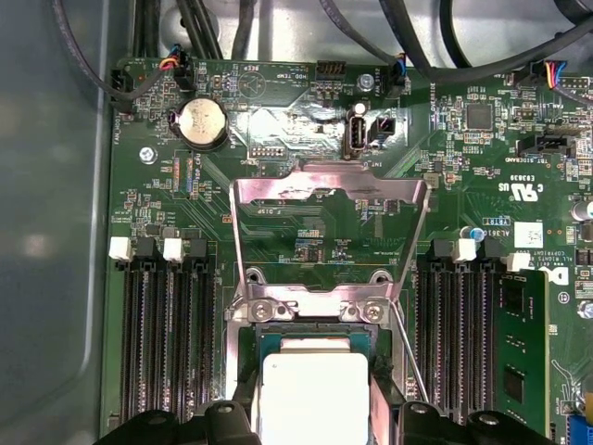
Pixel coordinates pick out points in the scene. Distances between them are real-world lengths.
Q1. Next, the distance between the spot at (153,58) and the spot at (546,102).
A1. ~18.0 centimetres

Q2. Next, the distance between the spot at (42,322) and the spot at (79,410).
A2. ~4.6 centimetres

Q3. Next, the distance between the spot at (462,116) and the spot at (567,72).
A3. ~5.5 centimetres

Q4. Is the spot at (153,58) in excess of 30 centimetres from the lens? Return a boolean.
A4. false

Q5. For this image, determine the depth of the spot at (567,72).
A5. ~16.9 centimetres

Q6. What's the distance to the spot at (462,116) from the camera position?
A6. ~16.6 centimetres

